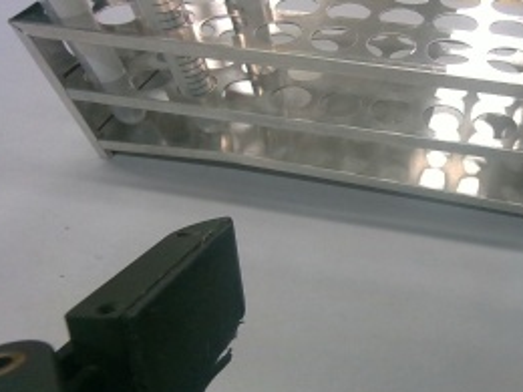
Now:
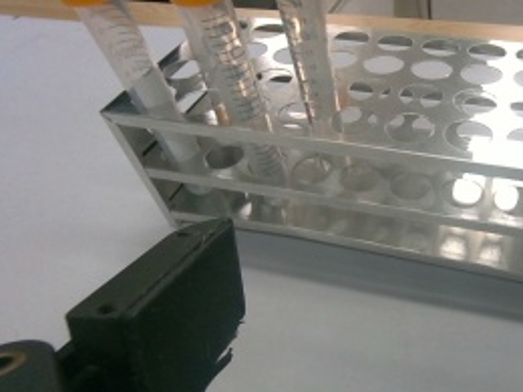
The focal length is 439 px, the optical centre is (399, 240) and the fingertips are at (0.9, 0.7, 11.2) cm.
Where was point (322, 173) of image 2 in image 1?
[255, 91]
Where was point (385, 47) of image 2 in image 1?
out of view
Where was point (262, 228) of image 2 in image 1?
[198, 155]
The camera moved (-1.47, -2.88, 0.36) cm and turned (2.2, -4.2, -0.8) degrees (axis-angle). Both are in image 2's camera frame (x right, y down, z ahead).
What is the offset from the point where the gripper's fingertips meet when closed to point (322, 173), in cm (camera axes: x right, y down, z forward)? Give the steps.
In image 1: (255, 91)
Lens distortion: small
With the camera's turn undone = (255, 91) rotated by (-2.2, 4.2, 0.8) degrees = (293, 111)
Shift in y = 111 − 173 = -62 px
Pixels from centre = 111 − 240 = -129 px
Depth = (focal length × move down − pixels from centre × move ahead) / shift = (439 × (-2.88) − (-129) × 0.36) / (-62) = (-1264.32 − (-46.44)) / (-62) = -1217.88 / (-62) = 19.6 cm
Right of the camera = (x − centre x) × depth / focal length = (322 − 399) × 19.6 / 439 = -3.4 cm
Down from the camera = (y − centre y) × depth / focal length = (173 − 240) × 19.6 / 439 = -3.0 cm
Offset = (right, down, depth) − fingertips = (-3.4, -3.0, 19.6) − (0.9, 0.7, 11.2) = (-4.3, -3.7, 8.4) cm
Would closing now pinch that exact spot? no
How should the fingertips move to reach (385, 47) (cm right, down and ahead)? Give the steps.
In image 1: out of view, so can't triangulate
Estimated depth ≈ 21.9 cm
Right of the camera = (x − centre x) × depth / focal length = (385 − 399) × 21.9 / 439 = -0.7 cm
Down from the camera = (y − centre y) × depth / focal length = (47 − 240) × 21.9 / 439 = -9.6 cm
Offset = (right, down, depth) − fingertips = (-0.7, -9.6, 21.9) − (0.9, 0.7, 11.2) = (-1.6, -10.3, 10.7) cm
Would closing now pinch that exact spot? no
